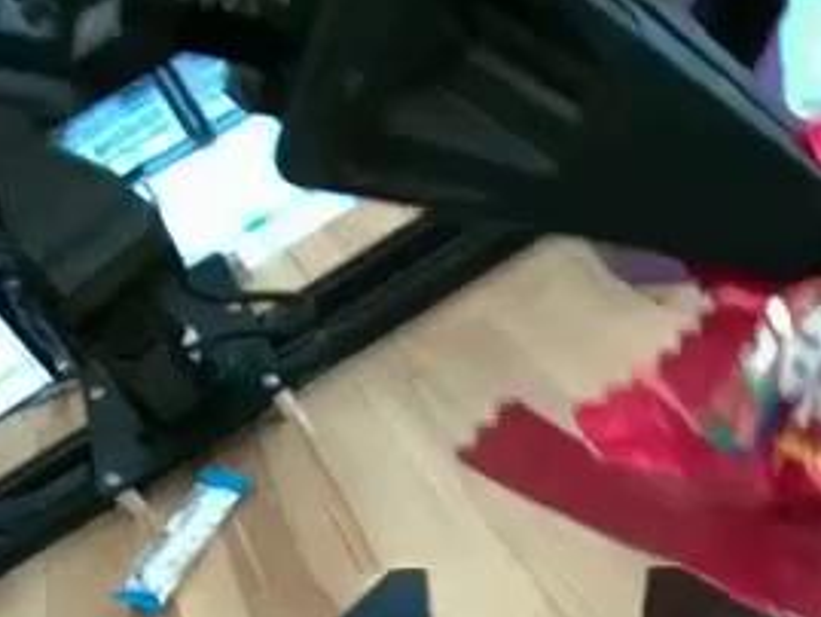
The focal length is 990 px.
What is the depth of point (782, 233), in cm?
12.5
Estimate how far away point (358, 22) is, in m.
0.137
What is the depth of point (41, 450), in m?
0.669
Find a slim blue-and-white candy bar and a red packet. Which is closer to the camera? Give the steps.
Slim blue-and-white candy bar: pixel (169, 557), depth ≈ 51.2 cm
Red packet: pixel (819, 453), depth ≈ 12.2 cm
Compare the depths: 12.2 < 51.2
Closer: red packet
